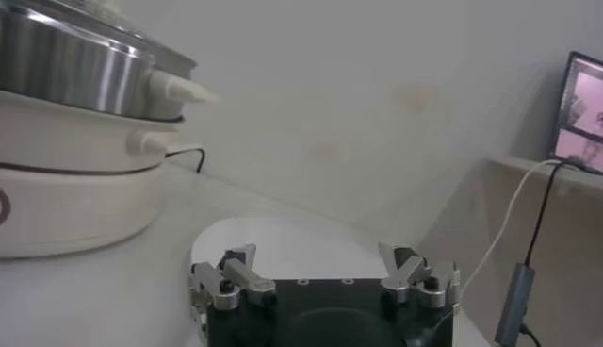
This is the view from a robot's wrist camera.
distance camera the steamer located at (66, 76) 24.2 cm.
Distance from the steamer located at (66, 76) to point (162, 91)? 7.5 cm.
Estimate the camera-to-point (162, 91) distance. 29.6 cm.
